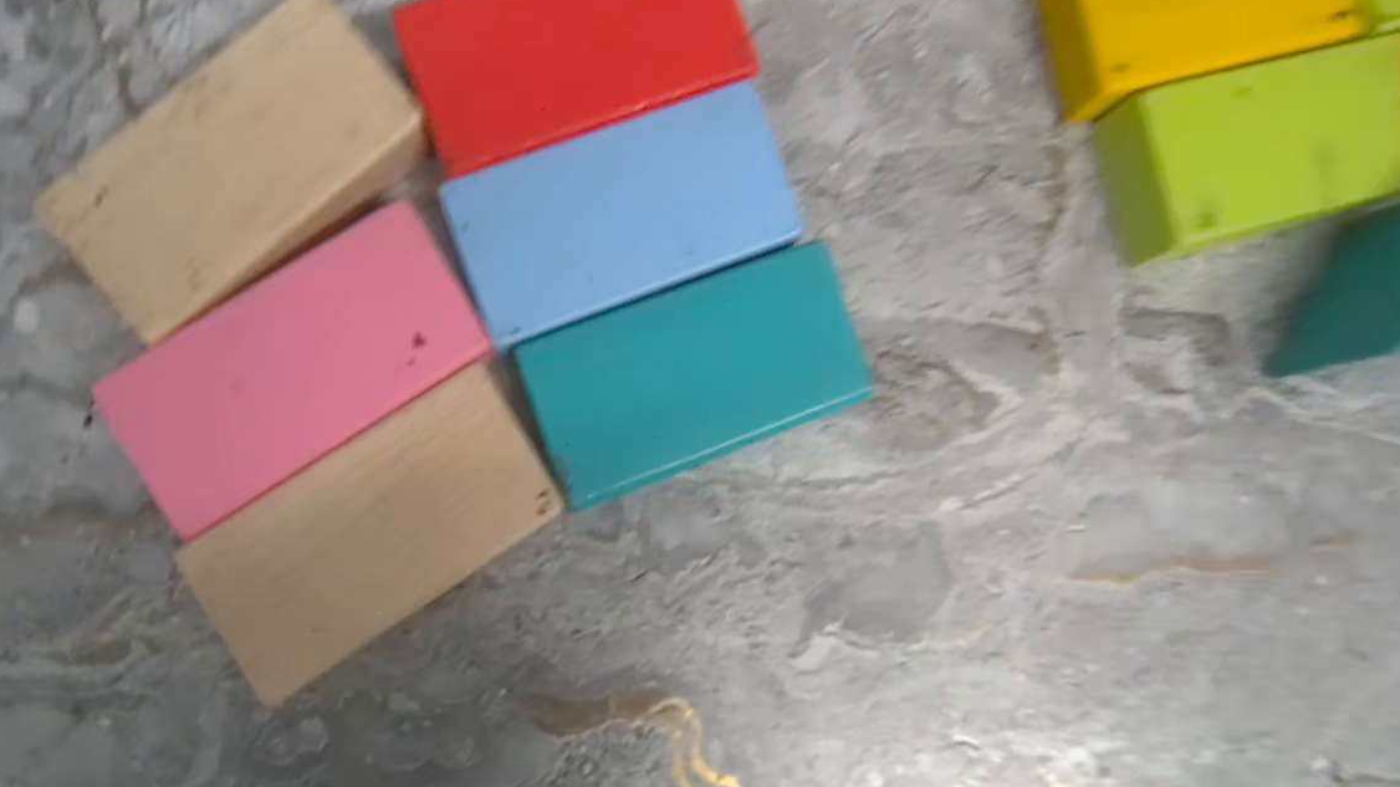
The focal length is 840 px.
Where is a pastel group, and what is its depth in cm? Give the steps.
Position in the image: (312, 415)
Endpoints: (115, 437), (763, 102)
Apparent size = √((763 - 115)² + (437 - 102)²) = 729 px
Physical size ≈ 12.4 cm
Distance from the camera = focal length · physical size / apparent size = 840 · 12.4 / 729 = 14.3 cm
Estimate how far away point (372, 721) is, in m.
0.15
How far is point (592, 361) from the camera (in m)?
0.15
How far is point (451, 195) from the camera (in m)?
0.15
